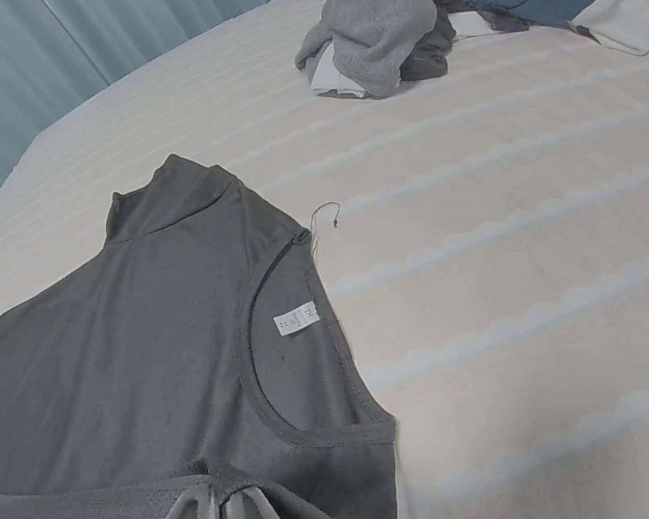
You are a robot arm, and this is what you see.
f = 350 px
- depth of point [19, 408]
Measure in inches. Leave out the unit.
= 10.1
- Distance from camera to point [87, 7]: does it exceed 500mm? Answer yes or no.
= yes
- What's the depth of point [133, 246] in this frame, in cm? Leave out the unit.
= 37.9
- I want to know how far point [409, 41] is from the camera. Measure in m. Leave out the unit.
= 0.421
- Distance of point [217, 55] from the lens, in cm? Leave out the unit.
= 83.6
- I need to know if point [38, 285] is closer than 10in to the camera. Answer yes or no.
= no
